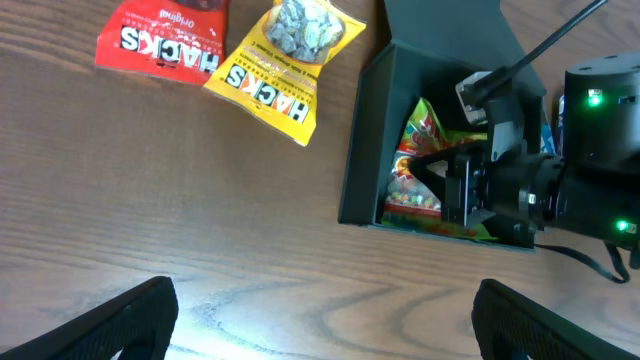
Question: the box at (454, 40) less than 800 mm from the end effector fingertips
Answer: yes

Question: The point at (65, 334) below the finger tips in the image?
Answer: yes

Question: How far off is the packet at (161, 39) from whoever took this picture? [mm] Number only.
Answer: 305

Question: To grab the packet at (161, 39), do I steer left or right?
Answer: left

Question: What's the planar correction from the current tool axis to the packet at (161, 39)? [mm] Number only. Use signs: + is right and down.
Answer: -152, -58

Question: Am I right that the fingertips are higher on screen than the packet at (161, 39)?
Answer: no

